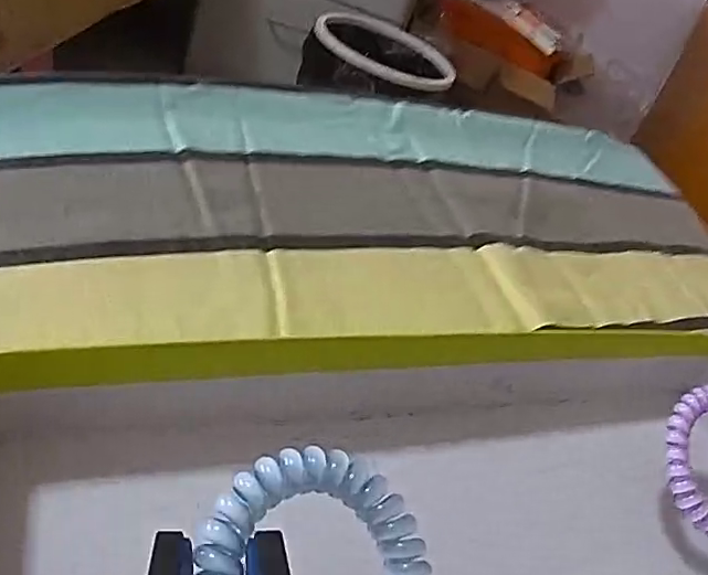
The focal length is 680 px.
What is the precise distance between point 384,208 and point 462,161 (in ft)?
0.24

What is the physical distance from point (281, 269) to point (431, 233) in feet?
0.25

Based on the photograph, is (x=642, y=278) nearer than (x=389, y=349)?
No

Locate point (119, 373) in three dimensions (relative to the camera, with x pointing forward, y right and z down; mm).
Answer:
(151, -55, 20)

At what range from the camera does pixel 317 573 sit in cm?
15.6

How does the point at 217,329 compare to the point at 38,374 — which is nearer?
the point at 38,374

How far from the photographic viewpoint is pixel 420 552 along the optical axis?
0.14 m

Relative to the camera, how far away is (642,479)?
0.22m

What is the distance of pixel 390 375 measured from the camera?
18.8cm

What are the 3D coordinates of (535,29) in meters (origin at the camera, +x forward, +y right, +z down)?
(1.386, 0.413, -0.568)

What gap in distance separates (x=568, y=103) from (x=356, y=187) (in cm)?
150.0

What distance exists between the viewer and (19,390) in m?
0.14

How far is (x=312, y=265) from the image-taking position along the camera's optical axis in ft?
0.79

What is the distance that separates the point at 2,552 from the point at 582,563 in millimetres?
163

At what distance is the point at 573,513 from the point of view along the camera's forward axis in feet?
0.65

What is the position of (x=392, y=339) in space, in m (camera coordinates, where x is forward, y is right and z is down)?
(0.181, 0.010, 0.014)

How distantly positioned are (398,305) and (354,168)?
0.08 meters

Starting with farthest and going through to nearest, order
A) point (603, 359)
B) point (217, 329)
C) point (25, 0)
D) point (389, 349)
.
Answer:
point (25, 0)
point (603, 359)
point (217, 329)
point (389, 349)

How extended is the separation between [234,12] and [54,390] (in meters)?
1.22

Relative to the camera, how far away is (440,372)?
7.71 inches

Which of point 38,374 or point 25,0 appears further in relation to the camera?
point 25,0

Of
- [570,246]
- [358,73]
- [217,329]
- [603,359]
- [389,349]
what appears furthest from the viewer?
[358,73]

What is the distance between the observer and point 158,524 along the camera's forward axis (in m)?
0.15
